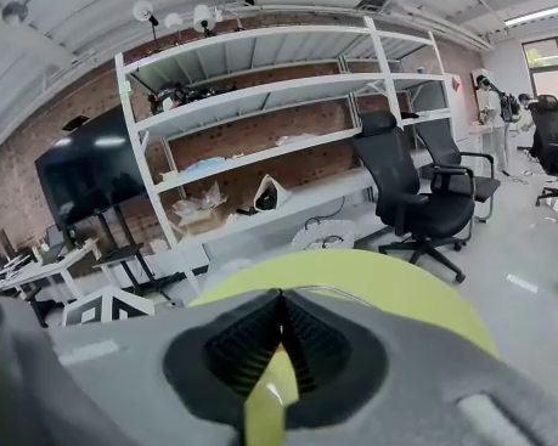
depth at the spot at pixel (353, 90): 1.49 m
lens-to-spot at pixel (345, 230) distance: 1.32 m
the spot at pixel (179, 258) depth estimate: 1.24 m
camera depth of the spot at pixel (249, 169): 1.77 m
the spot at pixel (145, 191) vs the spot at pixel (332, 61) closest: the spot at pixel (145, 191)
the spot at pixel (345, 230) / the spot at pixel (179, 258) distance: 1.23 m
the spot at pixel (249, 169) to the spot at pixel (353, 90) dist: 1.34 m
